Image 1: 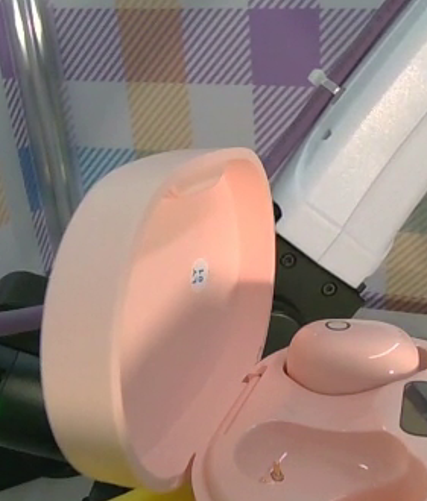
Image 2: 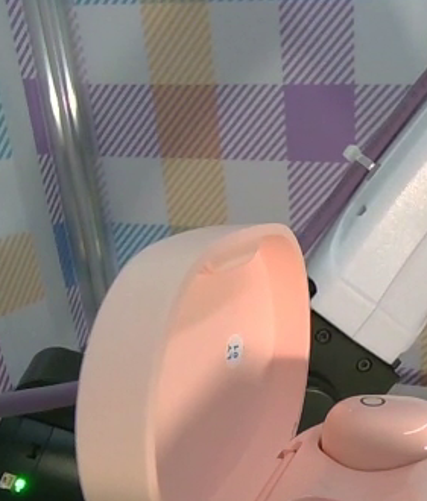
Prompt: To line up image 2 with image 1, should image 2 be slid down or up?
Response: up

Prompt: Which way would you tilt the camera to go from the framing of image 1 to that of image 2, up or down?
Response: up

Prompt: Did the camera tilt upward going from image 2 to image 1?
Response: no

